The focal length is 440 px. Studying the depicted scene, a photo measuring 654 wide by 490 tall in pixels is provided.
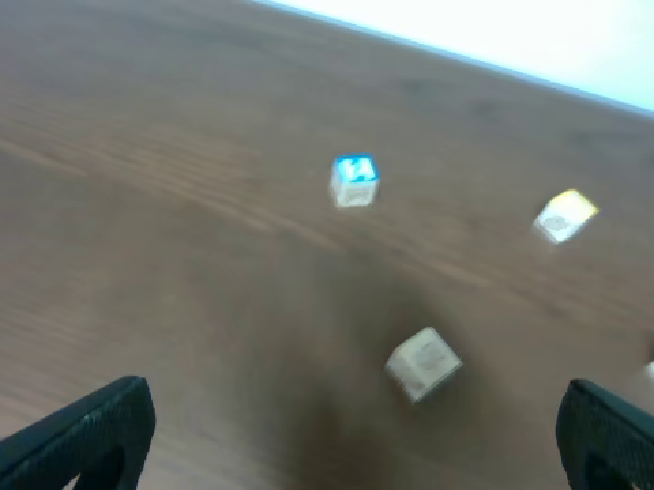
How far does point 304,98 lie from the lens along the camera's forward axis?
1.495 ft

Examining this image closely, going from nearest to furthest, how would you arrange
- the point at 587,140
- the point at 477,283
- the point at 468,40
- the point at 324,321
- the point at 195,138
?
the point at 324,321 < the point at 477,283 < the point at 195,138 < the point at 587,140 < the point at 468,40

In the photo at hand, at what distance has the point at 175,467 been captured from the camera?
0.247 metres

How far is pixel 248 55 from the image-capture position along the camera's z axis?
489 mm

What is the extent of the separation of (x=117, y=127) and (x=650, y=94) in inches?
24.48

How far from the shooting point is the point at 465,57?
56.4 cm

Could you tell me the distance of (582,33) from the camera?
513 millimetres

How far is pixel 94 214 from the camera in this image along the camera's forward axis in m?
0.341

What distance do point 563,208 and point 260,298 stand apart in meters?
0.262

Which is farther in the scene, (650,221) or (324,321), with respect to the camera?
(650,221)

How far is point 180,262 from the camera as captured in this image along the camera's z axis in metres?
0.325

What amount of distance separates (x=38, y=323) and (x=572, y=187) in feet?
1.516

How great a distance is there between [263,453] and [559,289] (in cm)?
25.9

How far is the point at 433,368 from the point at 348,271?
102 mm

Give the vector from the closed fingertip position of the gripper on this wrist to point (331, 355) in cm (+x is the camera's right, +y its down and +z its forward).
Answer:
(-0.1, 4.0, 20.0)

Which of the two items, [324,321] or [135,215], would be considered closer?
[324,321]

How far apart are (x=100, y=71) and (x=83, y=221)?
0.619 ft

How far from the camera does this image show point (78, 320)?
29.0 centimetres

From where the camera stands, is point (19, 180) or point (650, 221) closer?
point (19, 180)

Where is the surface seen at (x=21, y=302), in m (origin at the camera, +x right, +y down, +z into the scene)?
(-0.196, 0.037, 0.293)

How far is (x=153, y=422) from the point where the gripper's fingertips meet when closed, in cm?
4.5

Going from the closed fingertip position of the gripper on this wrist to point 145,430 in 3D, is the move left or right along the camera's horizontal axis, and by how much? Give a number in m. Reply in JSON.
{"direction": "left", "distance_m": 0.043}

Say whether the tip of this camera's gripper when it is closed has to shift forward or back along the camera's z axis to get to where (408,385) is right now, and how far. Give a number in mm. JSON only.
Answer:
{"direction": "forward", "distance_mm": 183}

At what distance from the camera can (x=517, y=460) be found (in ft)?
0.878

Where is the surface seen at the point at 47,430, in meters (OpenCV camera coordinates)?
(-0.043, 0.029, 0.070)

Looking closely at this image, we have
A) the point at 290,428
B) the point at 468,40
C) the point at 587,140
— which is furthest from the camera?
the point at 468,40

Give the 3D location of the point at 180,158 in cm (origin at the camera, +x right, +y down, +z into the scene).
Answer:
(-12.5, -7.4, 38.5)
